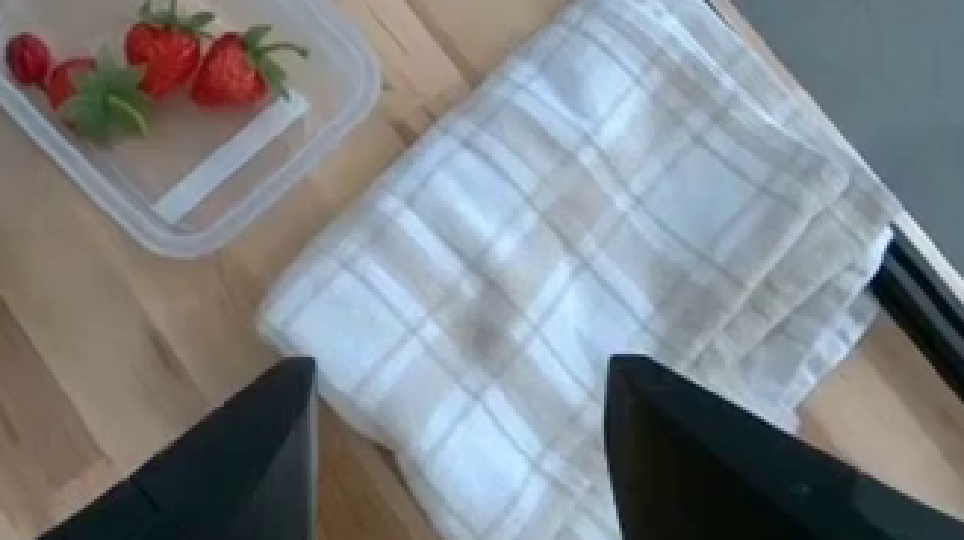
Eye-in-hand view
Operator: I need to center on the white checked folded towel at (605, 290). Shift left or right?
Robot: right
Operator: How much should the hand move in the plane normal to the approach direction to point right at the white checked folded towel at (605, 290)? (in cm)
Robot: right by 8.0 centimetres, then down by 10.8 centimetres
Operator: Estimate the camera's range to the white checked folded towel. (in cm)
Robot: about 40.3 centimetres
